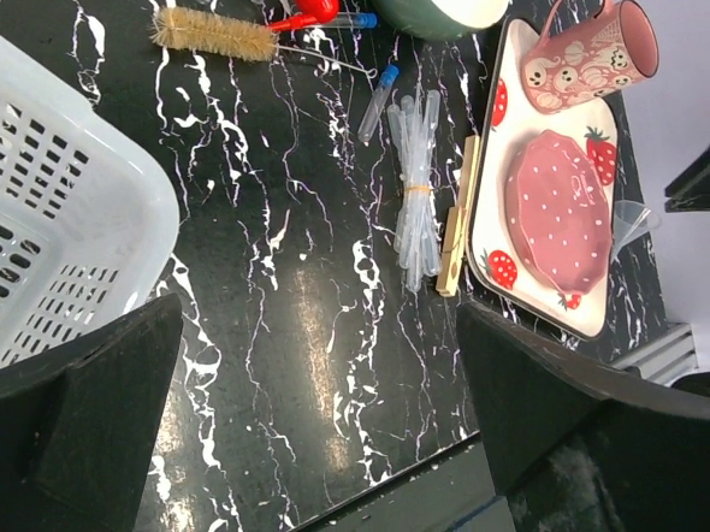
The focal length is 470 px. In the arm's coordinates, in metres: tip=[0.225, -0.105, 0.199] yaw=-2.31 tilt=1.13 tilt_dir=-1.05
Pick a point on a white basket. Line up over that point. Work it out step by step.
White basket: pixel (58, 212)
Where the gripper would land: (161, 317)
Error right in the image ≈ -0.068 m
Error up in the image ≈ 0.054 m
Image right, in the arm's axes = (cos(yaw), sin(yaw)) = (cos(-2.31), sin(-2.31)) = (-0.674, -0.739)
Image up, in the arm's axes = (-sin(yaw), cos(yaw)) = (0.739, -0.674)
Move = error right × image right + error up × image up = -0.068 × (-0.674, -0.739) + 0.054 × (0.739, -0.674) = (0.086, 0.014) m
New position = tip + move = (0.225, -0.105) + (0.086, 0.014) = (0.311, -0.091) m
Length of the move = √(0.086² + 0.014²) = 0.087 m
Lined up to begin with (within 0.02 m)? 0.087 ≥ 0.02, so no
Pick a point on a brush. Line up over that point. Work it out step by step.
Brush: pixel (182, 29)
Where the gripper would land: (161, 317)
Error right in the image ≈ -0.007 m, after correcting for the viewing angle (in raw pixels, the point is right of the landing spot)
Error up in the image ≈ 0.196 m
Image right, in the arm's axes = (cos(yaw), sin(yaw)) = (cos(-2.31), sin(-2.31)) = (-0.674, -0.739)
Image up, in the arm's axes = (-sin(yaw), cos(yaw)) = (0.739, -0.674)
Move = error right × image right + error up × image up = -0.007 × (-0.674, -0.739) + 0.196 × (0.739, -0.674) = (0.150, -0.127) m
New position = tip + move = (0.225, -0.105) + (0.150, -0.127) = (0.375, -0.232) m
Length of the move = √(0.150² + (-0.127)²) = 0.197 m
Lined up to begin with (within 0.02 m)? 0.197 ≥ 0.02, so no
